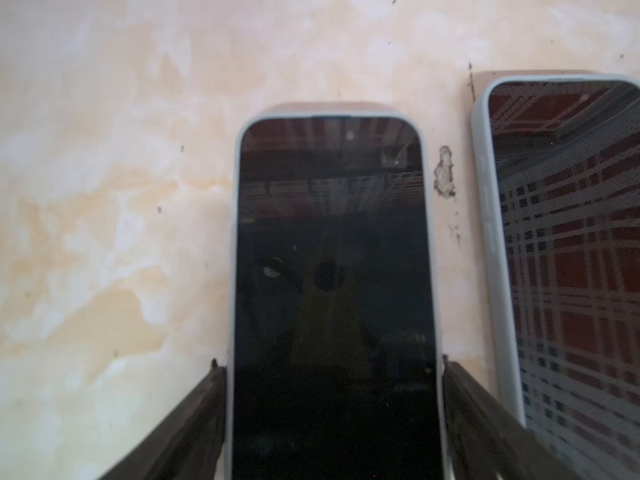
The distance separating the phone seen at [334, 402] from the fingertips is 0.4 centimetres.
